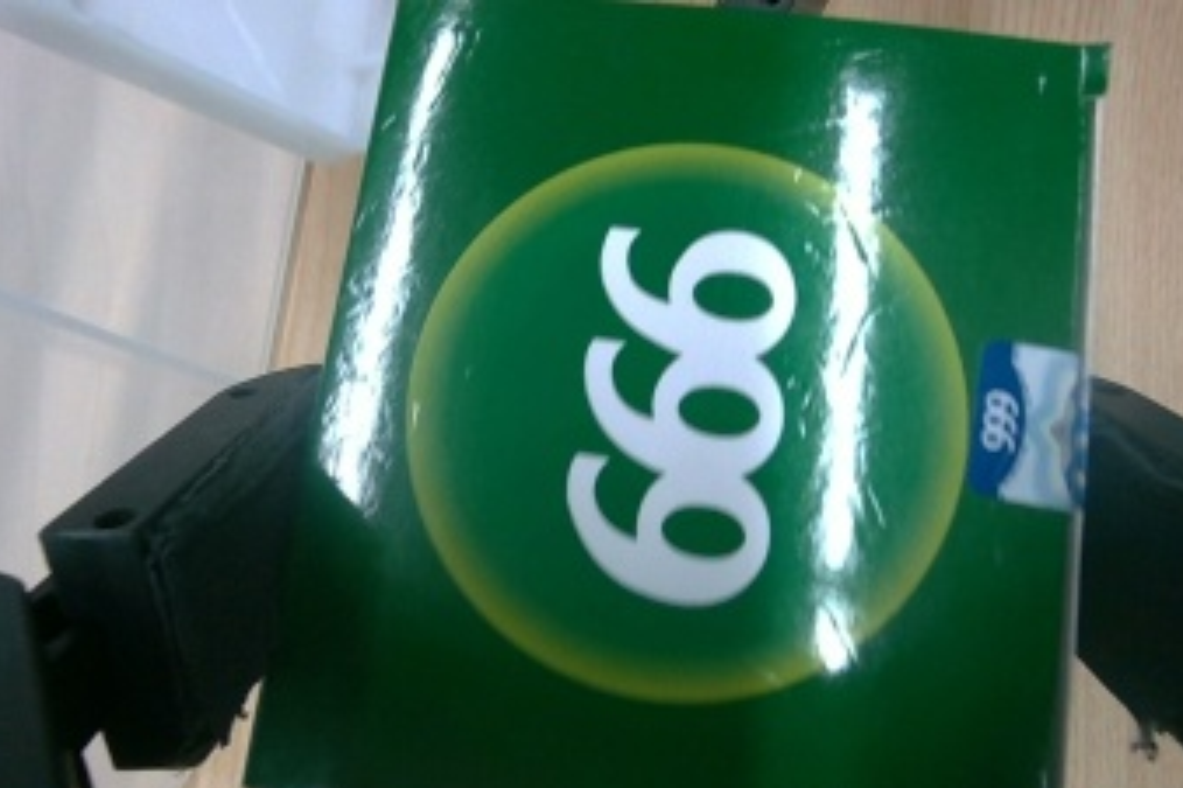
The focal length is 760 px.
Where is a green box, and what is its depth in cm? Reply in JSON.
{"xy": [677, 600], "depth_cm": 6.7}
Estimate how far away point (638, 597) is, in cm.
6.8
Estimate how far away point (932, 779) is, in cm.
6.5
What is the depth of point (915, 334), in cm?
6.8
